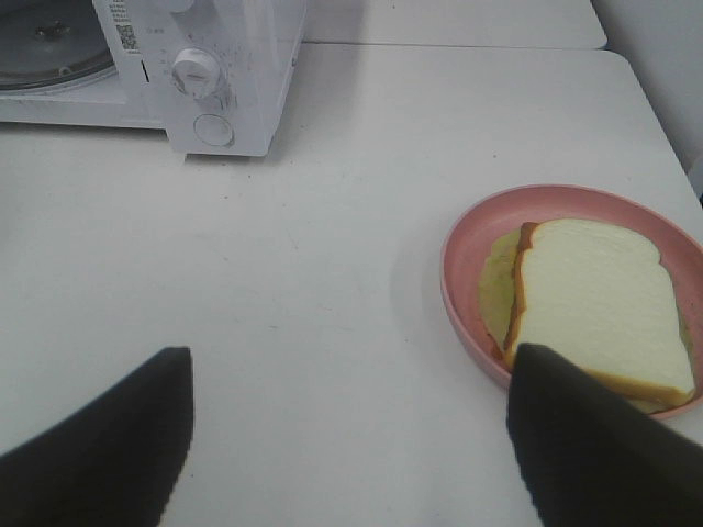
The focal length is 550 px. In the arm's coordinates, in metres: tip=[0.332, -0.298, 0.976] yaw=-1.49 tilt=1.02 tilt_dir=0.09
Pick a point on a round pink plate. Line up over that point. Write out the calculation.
Round pink plate: pixel (468, 257)
Spot straight below the gripper: below the picture
Error right in the picture ≈ 0.098 m
Error up in the picture ≈ 0.211 m
Picture right, in the arm's axes = (cos(yaw), sin(yaw)) = (cos(-1.49), sin(-1.49)) = (0.081, -0.997)
Picture up, in the arm's axes = (-sin(yaw), cos(yaw)) = (0.997, 0.081)
Move = error right × picture right + error up × picture up = 0.098 × (0.081, -0.997) + 0.211 × (0.997, 0.081) = (0.218, -0.081) m
New position = tip + move = (0.332, -0.298) + (0.218, -0.081) = (0.550, -0.379) m
Length of the move = √(0.218² + (-0.081)²) = 0.233 m
Lined up before the move (within 0.02 m)? 0.233 ≥ 0.02, so no
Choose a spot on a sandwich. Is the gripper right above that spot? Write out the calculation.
Sandwich: pixel (598, 309)
Spot straight below the gripper: below the picture
Error right in the picture ≈ 0.166 m
Error up in the picture ≈ 0.137 m
Picture right, in the arm's axes = (cos(yaw), sin(yaw)) = (cos(-1.49), sin(-1.49)) = (0.081, -0.997)
Picture up, in the arm's axes = (-sin(yaw), cos(yaw)) = (0.997, 0.081)
Move = error right × picture right + error up × picture up = 0.166 × (0.081, -0.997) + 0.137 × (0.997, 0.081) = (0.150, -0.154) m
New position = tip + move = (0.332, -0.298) + (0.150, -0.154) = (0.482, -0.452) m
Length of the move = √(0.150² + (-0.154)²) = 0.215 m
Lined up (within 0.02 m)? 0.215 ≥ 0.02, so no
